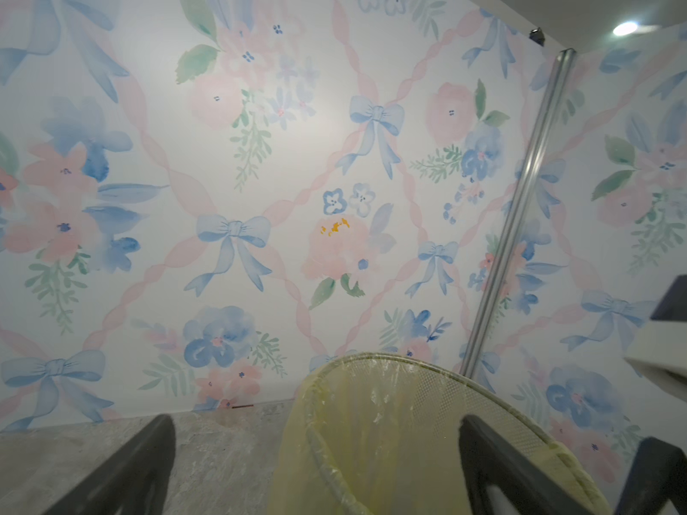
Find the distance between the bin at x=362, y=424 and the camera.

Around 35.3 centimetres

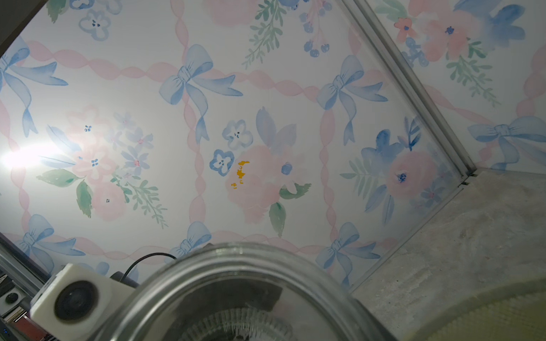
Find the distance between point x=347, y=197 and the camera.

Around 66.9 centimetres

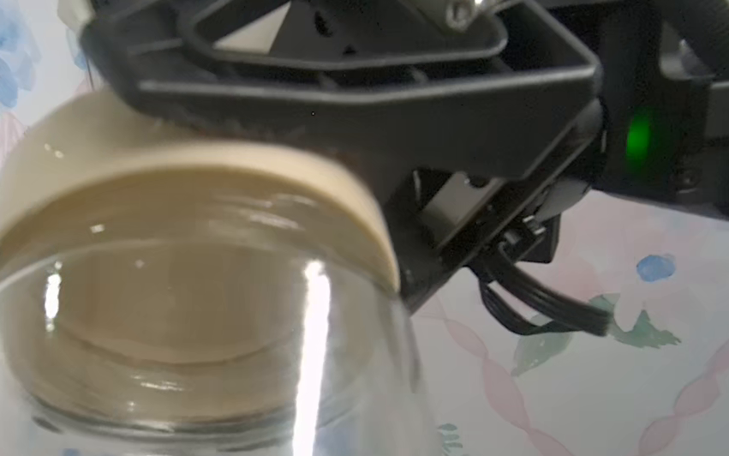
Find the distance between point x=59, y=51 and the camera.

Around 66.5 centimetres

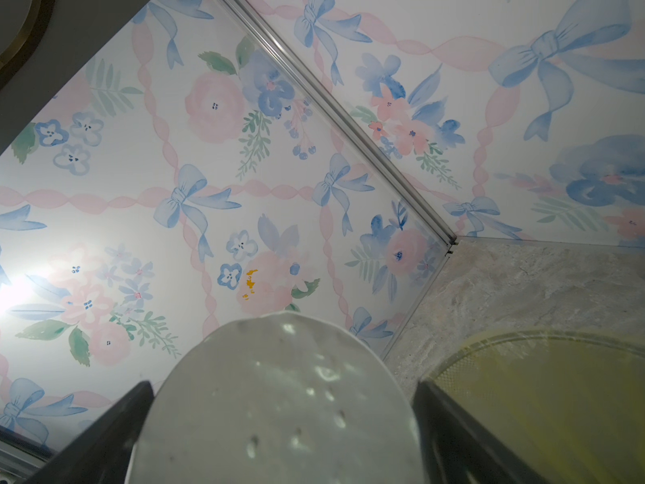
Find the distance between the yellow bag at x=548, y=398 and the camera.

Around 28.3 centimetres

